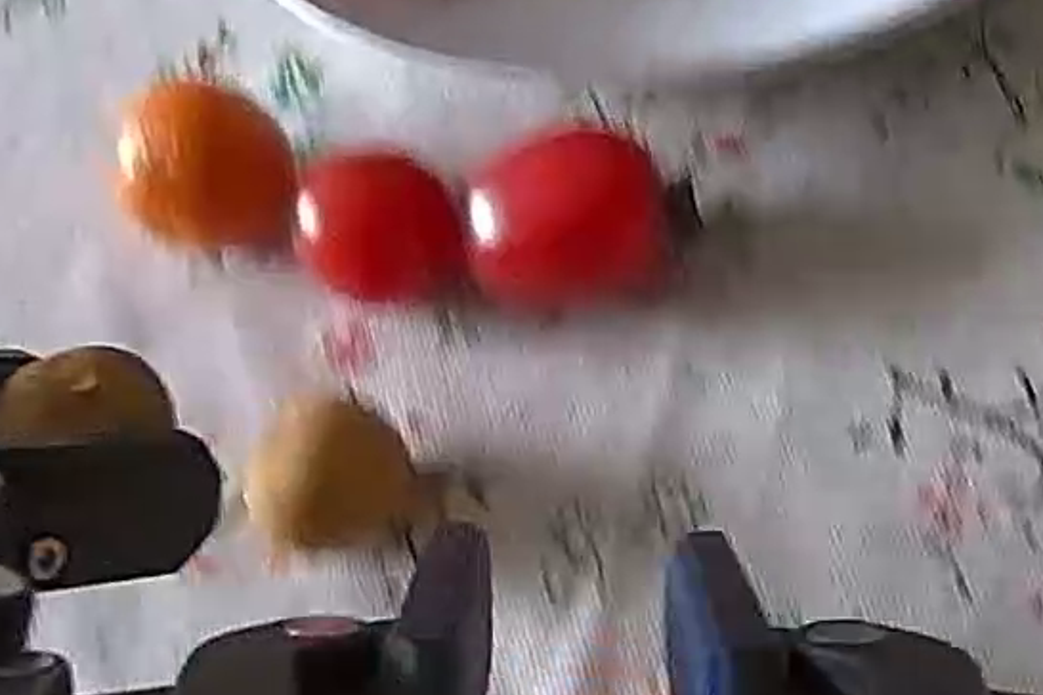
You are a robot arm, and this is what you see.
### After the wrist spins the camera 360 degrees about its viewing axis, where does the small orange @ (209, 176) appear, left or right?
left

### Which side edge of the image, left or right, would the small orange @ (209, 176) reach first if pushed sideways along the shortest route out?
left

